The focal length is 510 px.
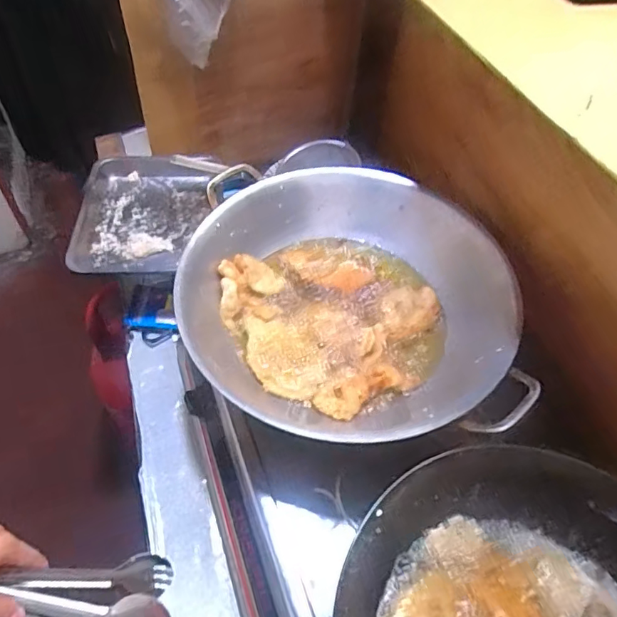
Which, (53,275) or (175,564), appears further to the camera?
(53,275)

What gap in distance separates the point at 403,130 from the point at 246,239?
427mm

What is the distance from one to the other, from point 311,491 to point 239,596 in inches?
6.23

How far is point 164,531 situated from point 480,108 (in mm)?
766

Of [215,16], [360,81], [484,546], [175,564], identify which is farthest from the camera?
[360,81]

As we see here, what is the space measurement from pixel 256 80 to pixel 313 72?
0.372 feet

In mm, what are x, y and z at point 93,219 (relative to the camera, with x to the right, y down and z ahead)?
(-401, -167, 904)

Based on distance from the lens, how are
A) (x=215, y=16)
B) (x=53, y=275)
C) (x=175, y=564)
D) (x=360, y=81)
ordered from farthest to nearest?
(x=53, y=275), (x=360, y=81), (x=215, y=16), (x=175, y=564)

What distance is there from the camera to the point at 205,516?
73.5 centimetres

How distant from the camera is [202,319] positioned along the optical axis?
0.72 m

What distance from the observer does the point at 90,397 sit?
186.4 cm

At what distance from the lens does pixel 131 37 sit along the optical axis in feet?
2.67

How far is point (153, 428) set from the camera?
0.81 metres

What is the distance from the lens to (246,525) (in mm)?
682

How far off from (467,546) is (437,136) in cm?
65.1

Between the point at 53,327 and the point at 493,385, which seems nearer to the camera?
the point at 493,385

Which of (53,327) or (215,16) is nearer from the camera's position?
(215,16)

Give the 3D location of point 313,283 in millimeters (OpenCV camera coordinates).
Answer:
(5, -41, 773)

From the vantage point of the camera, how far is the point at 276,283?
772 millimetres

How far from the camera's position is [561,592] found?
56.4 centimetres

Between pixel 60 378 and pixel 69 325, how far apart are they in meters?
0.20

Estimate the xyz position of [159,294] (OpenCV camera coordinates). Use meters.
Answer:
(-0.275, -0.028, 0.918)

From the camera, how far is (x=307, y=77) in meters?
0.96
